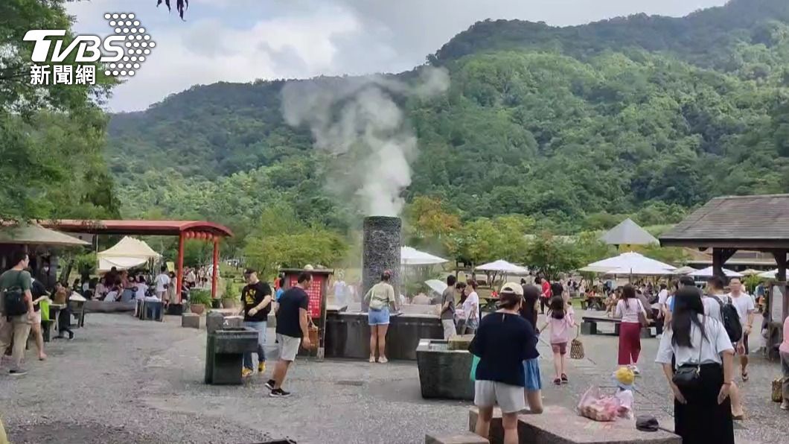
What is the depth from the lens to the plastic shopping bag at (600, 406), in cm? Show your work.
Opposite edges: (577, 403), (619, 403)
Physical span across the view: about 28.7 cm
Apparent span = 619 - 577 = 42 px
Focal length: about 790 px
Distance from the camera = focal length * physical span / apparent span = 790 * 28.7 / 42 = 539.8 cm
